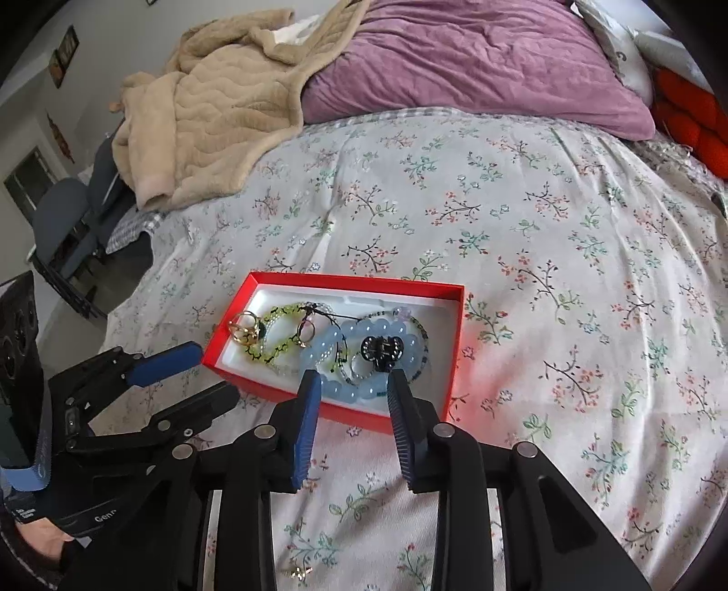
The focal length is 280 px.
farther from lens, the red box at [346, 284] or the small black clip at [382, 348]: The red box.
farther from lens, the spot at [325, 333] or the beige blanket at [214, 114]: The beige blanket at [214, 114].
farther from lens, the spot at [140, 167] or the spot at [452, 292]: The spot at [140, 167].
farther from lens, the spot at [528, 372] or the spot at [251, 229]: The spot at [251, 229].
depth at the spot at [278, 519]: 159 millimetres.
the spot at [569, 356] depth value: 165 millimetres.
